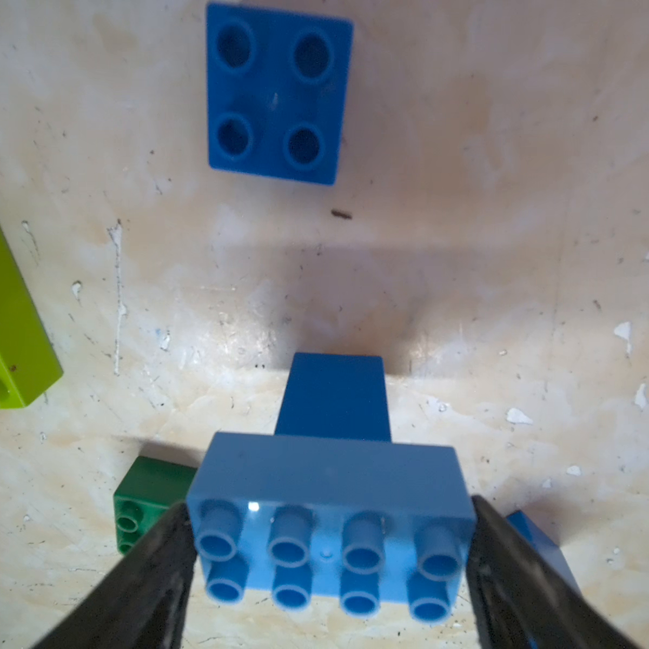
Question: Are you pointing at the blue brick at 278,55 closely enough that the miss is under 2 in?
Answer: no

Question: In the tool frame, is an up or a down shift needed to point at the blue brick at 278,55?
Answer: up

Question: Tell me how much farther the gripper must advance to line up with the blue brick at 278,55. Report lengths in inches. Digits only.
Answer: 1.2

